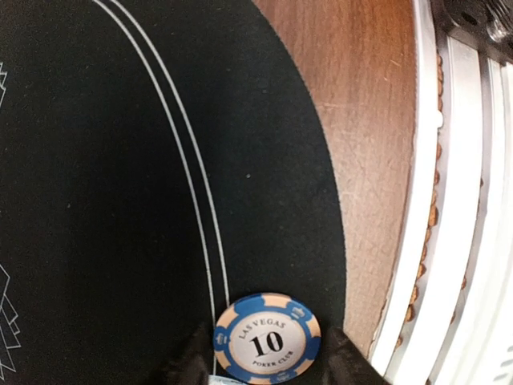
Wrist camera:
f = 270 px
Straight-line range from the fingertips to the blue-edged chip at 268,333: 0.9 centimetres.
